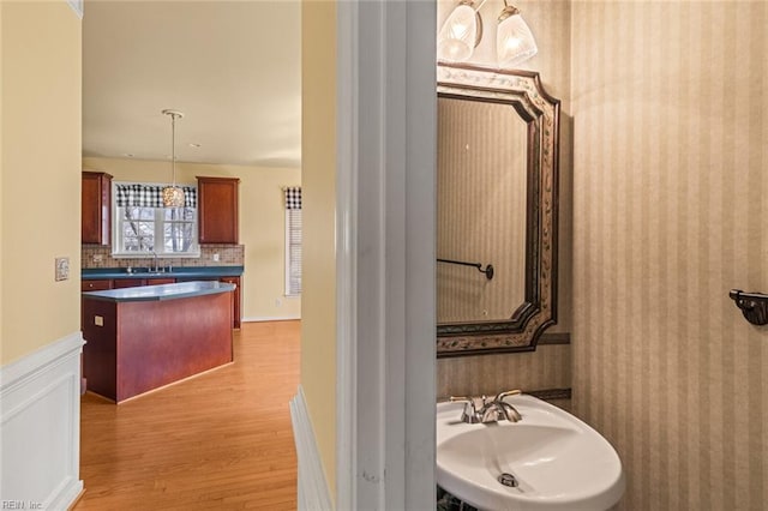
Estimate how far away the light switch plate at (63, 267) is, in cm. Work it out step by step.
Endpoints: (62, 256), (62, 281)
True size ≈ 11.4 cm
Size in pixels = 281 - 256 = 25 px
Focal length ≈ 380 px
Depth = focal length × true size / size in pixels = 380 × 11.4 / 25 = 173.3 cm
